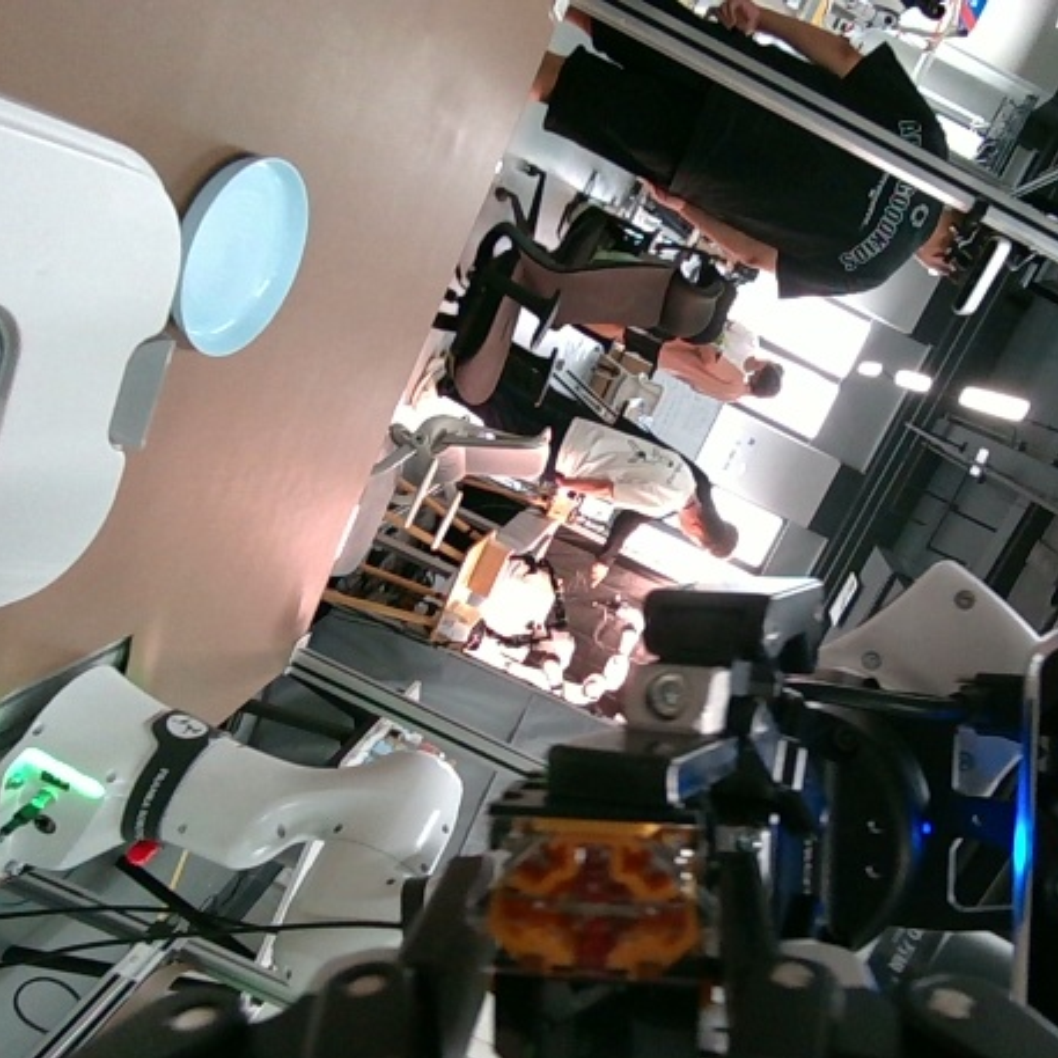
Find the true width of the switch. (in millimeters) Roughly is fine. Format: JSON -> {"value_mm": 30}
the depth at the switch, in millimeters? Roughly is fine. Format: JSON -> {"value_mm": 133}
